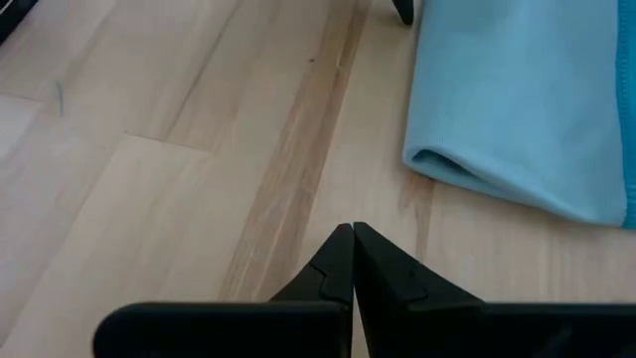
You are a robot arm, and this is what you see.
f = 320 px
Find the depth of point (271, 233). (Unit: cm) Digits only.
12.8
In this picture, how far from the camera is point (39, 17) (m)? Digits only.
0.177
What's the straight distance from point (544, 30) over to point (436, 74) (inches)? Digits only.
2.5
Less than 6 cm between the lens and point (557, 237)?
no
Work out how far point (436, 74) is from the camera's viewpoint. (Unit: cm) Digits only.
14.8
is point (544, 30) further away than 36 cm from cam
no
